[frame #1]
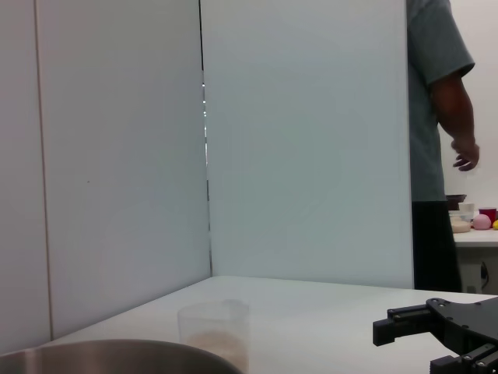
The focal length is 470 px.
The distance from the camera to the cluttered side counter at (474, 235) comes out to 67.9 in.
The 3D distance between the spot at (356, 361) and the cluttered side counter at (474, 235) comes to 55.3 in.
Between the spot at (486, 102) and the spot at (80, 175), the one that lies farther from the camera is the spot at (486, 102).
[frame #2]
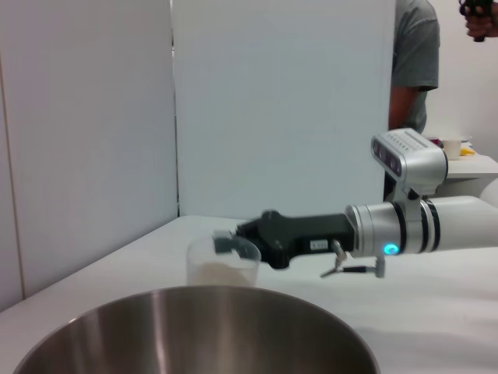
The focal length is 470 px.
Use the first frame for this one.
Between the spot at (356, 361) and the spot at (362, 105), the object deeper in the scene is the spot at (362, 105).
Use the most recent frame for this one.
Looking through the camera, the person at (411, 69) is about 56.9 in away.
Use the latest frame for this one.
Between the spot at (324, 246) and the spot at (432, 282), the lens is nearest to the spot at (324, 246).
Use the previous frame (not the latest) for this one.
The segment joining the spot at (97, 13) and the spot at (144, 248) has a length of 14.8 in.
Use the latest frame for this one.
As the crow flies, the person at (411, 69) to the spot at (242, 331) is 50.2 in.
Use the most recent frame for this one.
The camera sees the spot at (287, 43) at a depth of 32.5 in.
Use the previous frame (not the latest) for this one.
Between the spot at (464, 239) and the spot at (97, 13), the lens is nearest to the spot at (97, 13).
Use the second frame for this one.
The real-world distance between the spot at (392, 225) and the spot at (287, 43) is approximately 18.1 in.
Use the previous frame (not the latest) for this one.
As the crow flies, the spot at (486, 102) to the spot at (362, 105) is 63.8 in.
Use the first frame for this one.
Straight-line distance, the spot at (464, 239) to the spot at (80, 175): 55.6 in.
